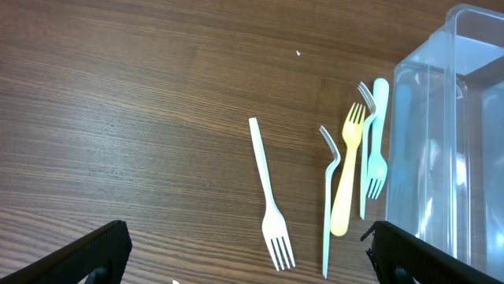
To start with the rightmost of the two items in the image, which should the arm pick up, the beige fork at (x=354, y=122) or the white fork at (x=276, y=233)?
the beige fork
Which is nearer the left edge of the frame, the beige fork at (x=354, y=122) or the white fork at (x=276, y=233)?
the white fork
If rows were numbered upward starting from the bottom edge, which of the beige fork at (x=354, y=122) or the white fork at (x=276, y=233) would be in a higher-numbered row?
the beige fork
